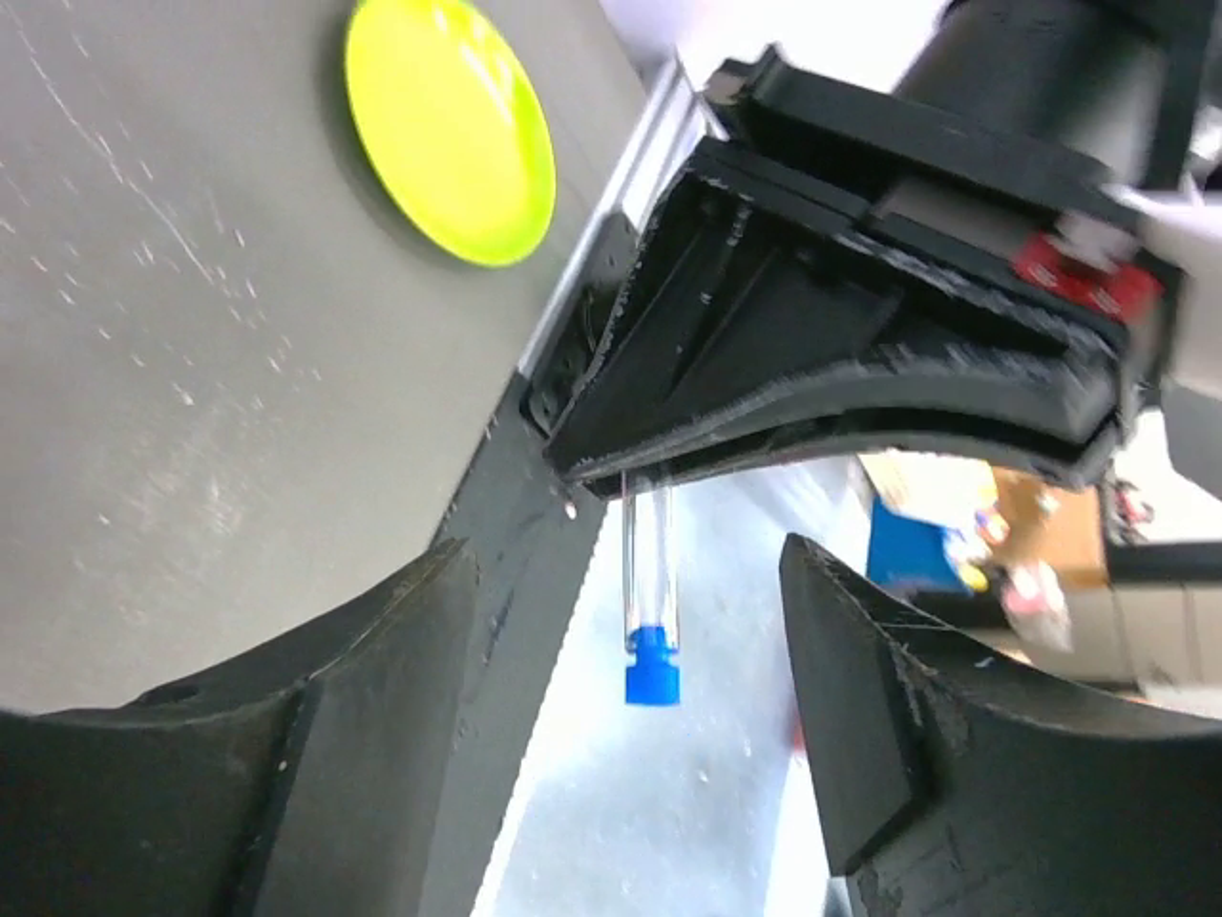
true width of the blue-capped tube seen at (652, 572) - 1.3 cm
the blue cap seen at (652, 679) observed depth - 16.5 cm
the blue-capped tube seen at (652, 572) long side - 5.2 cm
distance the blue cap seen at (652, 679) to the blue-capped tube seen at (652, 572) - 2.4 cm
